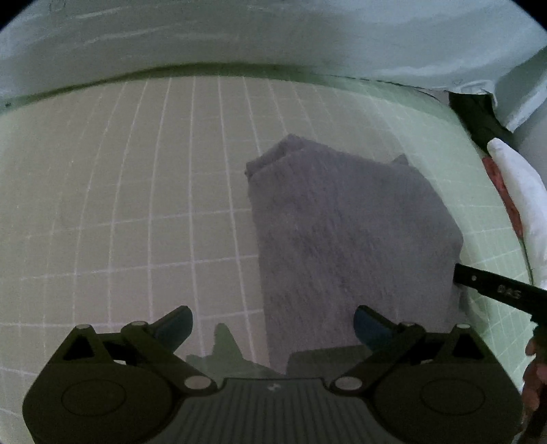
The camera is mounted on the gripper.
Which has the larger distance to the camera, the point at [264, 166] or the point at [434, 138]?

the point at [434, 138]

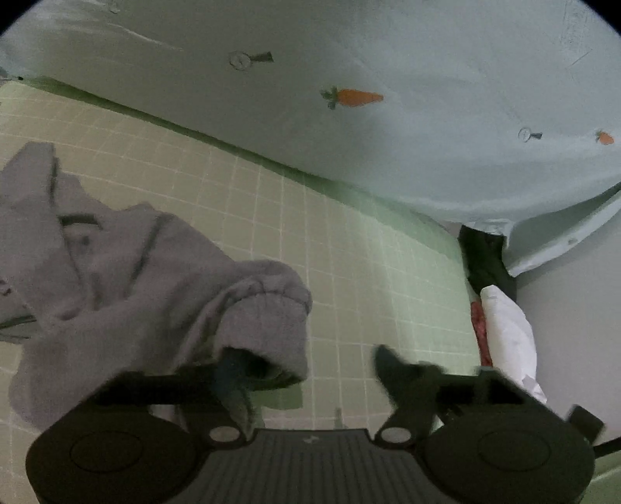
Which has the larger distance to the camera, the point at [238, 109] or the point at [375, 235]?

the point at [375, 235]

